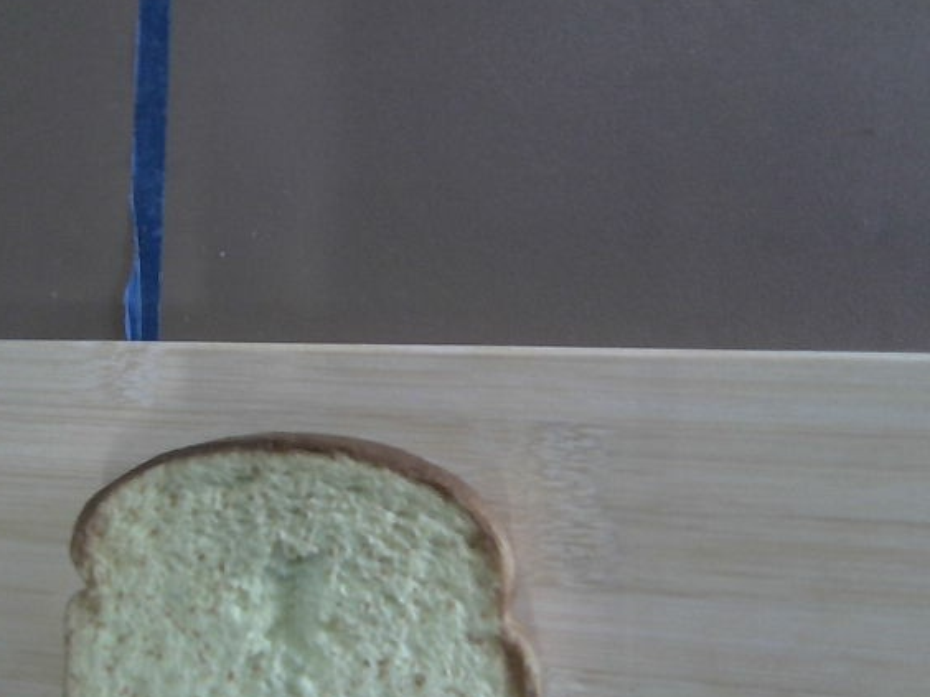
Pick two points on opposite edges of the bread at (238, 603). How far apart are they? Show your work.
True size ≈ 10.5 cm
Edge pixels: (70, 603), (507, 603)
Size in pixels = 507 − 70 = 437 px
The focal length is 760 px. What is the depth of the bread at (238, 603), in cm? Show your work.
Distance = focal length × true size / size in pixels = 760 × 10.5 / 437 = 18.3 cm
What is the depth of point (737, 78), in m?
0.185
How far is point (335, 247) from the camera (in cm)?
20.6
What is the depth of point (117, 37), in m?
0.218
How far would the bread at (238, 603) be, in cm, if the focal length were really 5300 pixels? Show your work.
Distance = focal length × true size / size in pixels = 5300 × 10.5 / 437 = 127.3 cm
